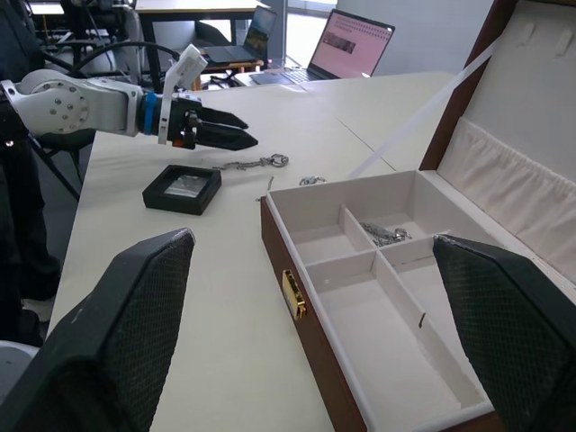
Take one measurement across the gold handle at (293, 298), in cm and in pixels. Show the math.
True size: about 3.7 cm
Edge pixels: (282, 272), (302, 317)
Size in the image = sqrt((302 - 282)^2 + (317 - 272)^2) = 49 px
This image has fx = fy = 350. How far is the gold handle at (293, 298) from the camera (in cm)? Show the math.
Depth = focal length * true size / size in the image = 350 * 3.7 / 49 = 26.4 cm
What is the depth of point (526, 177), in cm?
27.9
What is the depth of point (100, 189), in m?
0.42
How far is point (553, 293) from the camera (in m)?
0.07
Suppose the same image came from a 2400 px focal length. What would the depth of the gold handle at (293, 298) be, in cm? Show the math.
Depth = focal length * true size / size in the image = 2400 * 3.7 / 49 = 181.2 cm
